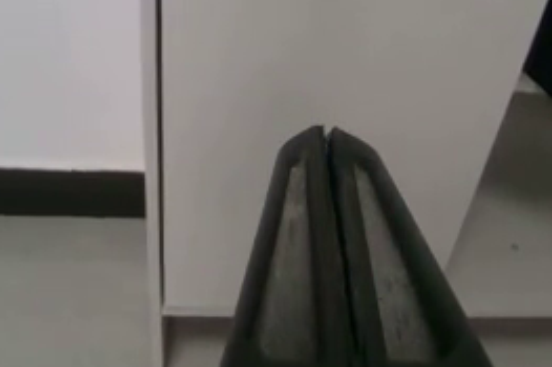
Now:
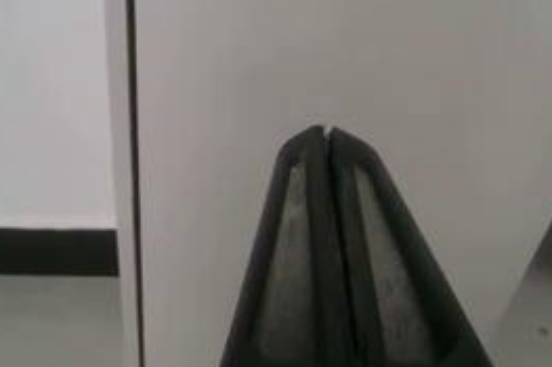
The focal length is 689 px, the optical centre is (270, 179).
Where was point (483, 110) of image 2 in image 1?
[442, 9]
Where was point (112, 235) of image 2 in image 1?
[139, 178]
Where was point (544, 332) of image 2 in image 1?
[514, 246]
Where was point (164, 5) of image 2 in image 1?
out of view
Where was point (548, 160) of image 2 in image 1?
[497, 55]
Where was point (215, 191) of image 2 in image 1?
[229, 79]
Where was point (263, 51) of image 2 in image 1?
out of view
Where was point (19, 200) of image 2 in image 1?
[48, 143]
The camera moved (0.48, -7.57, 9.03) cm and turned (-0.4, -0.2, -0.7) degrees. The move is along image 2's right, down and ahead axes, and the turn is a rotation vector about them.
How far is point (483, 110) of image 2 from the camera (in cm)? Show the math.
In image 1: (442, 9)
Lens distortion: small
Without the rotation = (442, 9) rotated by (0.4, 0.2, 0.7) degrees = (447, 6)
Disparity in y = 6 - 110 = -104 px
Pixels from centre = 6 - 179 = -173 px
Depth = (focal length * move down - pixels from centre * move ahead) / disparity = (689 * (-7.57) - (-173) * 9.03) / (-104) = (-5215.73 - (-1562.19)) / (-104) = -3653.54 / (-104) = 35.1 cm
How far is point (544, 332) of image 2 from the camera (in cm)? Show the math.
In image 1: (514, 246)
Lens distortion: small
Without the rotation = (514, 246) rotated by (0.4, 0.2, 0.7) degrees = (516, 244)
Disparity in y = 244 - 332 = -88 px
Pixels from centre = 244 - 179 = 65 px
Depth = (focal length * move down - pixels from centre * move ahead) / disparity = (689 * (-7.57) - 65 * 9.03) / (-88) = (-5215.73 - 586.95) / (-88) = -5802.68 / (-88) = 65.9 cm
